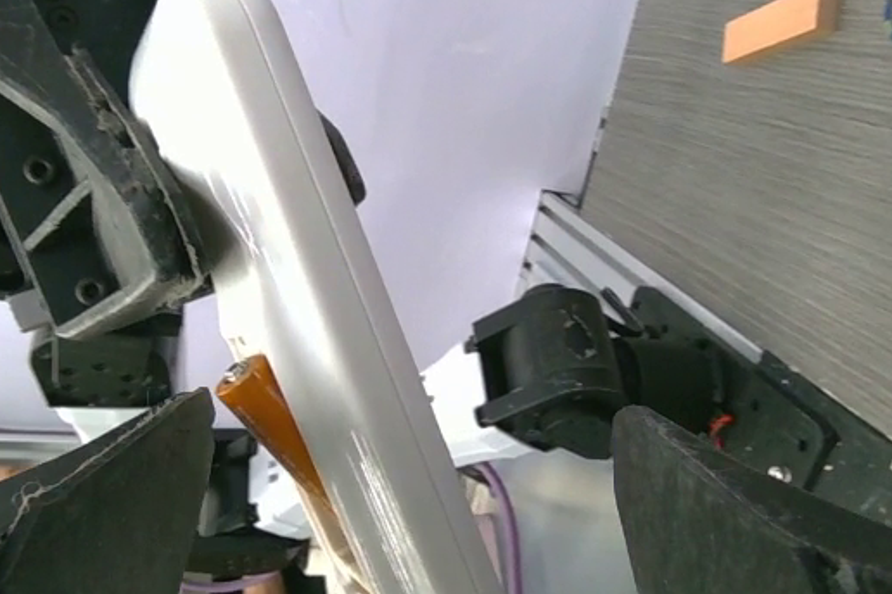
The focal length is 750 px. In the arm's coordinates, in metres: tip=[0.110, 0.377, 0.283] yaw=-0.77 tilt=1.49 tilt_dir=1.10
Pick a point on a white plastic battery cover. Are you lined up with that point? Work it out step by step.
White plastic battery cover: at (218, 90)
Where the gripper would land if lowered vertically: right of the image
Error right in the image ≈ 0.049 m, ignoring height (the point only appears left of the landing spot because of the viewpoint)
Error up in the image ≈ 0.033 m
Image right, in the arm's axes = (cos(yaw), sin(yaw)) = (cos(-0.77), sin(-0.77)) = (0.718, -0.696)
Image up, in the arm's axes = (-sin(yaw), cos(yaw)) = (0.696, 0.718)
Move = error right · image right + error up · image up = 0.049 · (0.718, -0.696) + 0.033 · (0.696, 0.718) = (0.058, -0.010) m
New position = tip + move = (0.110, 0.377) + (0.058, -0.010) = (0.168, 0.367) m
Distance to move = √(0.058² + (-0.010)²) = 0.059 m
Lined up (within 0.02 m)? 0.059 ≥ 0.02, so no
